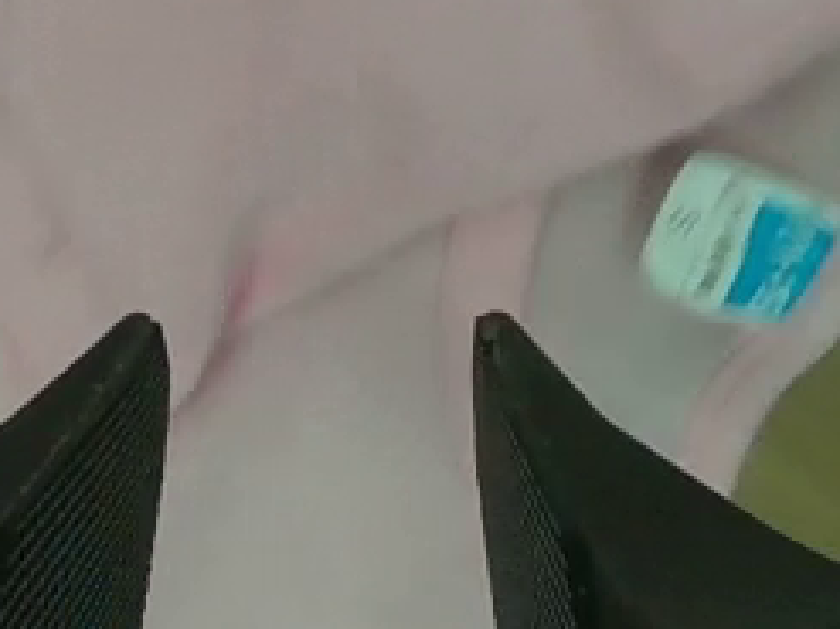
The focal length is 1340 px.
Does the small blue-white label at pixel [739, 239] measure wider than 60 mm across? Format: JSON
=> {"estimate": false}
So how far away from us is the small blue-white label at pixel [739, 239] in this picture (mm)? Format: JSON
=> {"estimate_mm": 218}
